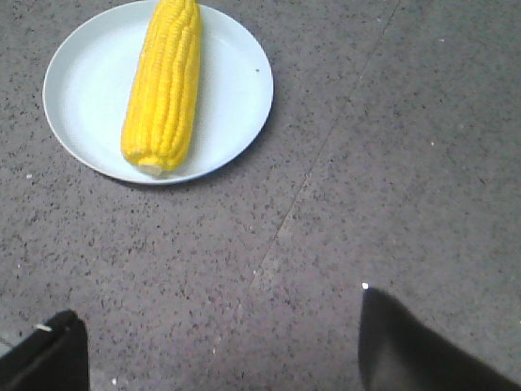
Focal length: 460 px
Operator: Estimate how much forward motion is left before the fingertips draw level with the corn. Give it in mm. A rough figure will do. Write numbers in words.
Robot: Two hundred fifty-eight millimetres
Operator: In the gripper frame, where vertically is the corn compared with the gripper's line of pointing in mm? A rough figure will do. Write numbers in words.
Robot: Forty millimetres up
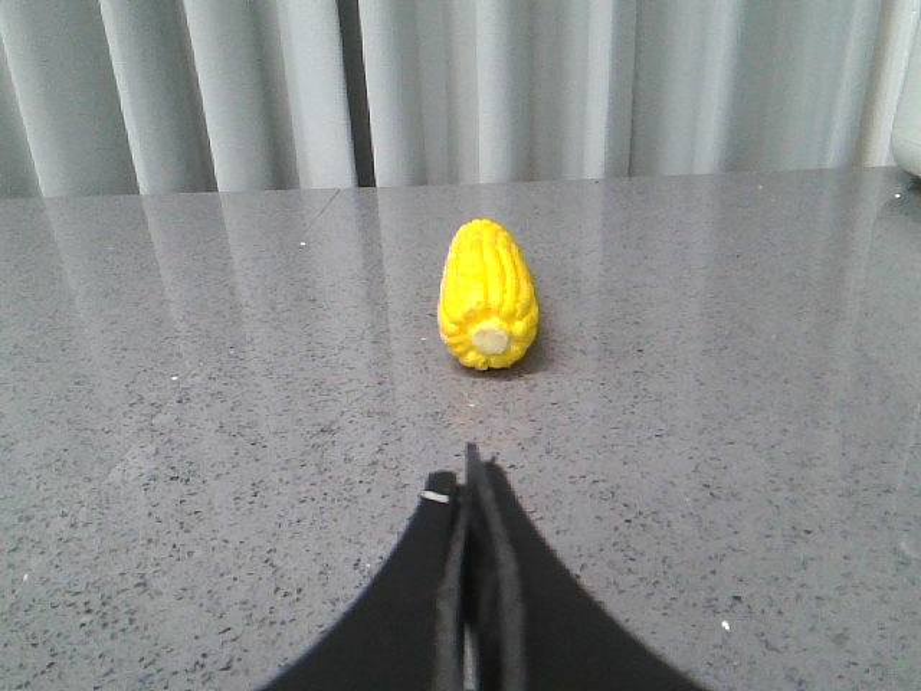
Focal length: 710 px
Operator: Estimate how much forward motion is left before the fingertips draw level with the corn. Give it in mm. A rough figure will do. Write numbers in words.
Robot: Two hundred thirty-three millimetres
